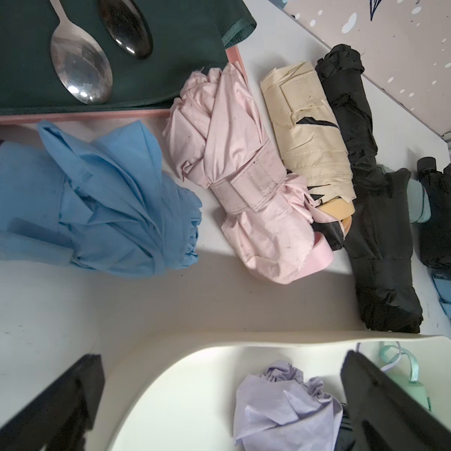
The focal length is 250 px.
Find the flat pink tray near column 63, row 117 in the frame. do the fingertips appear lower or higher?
Lower
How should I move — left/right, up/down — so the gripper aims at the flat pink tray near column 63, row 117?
Left by 10.8 cm, then up by 6.9 cm
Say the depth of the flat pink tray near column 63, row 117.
About 17.1 cm
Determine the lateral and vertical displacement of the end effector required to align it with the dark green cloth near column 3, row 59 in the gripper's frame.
Left by 14.1 cm, then up by 10.1 cm
